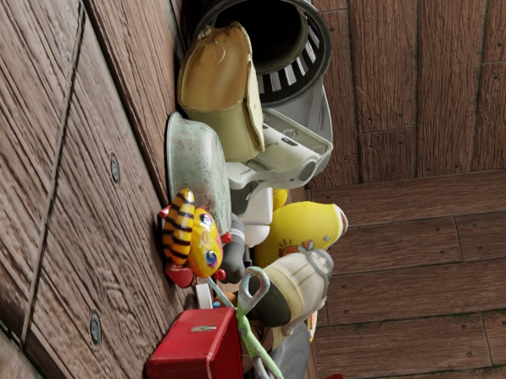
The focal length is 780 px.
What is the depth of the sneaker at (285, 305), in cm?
95.1
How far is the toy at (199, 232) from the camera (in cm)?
68.8
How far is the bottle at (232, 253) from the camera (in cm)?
94.4
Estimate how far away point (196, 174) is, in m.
0.769
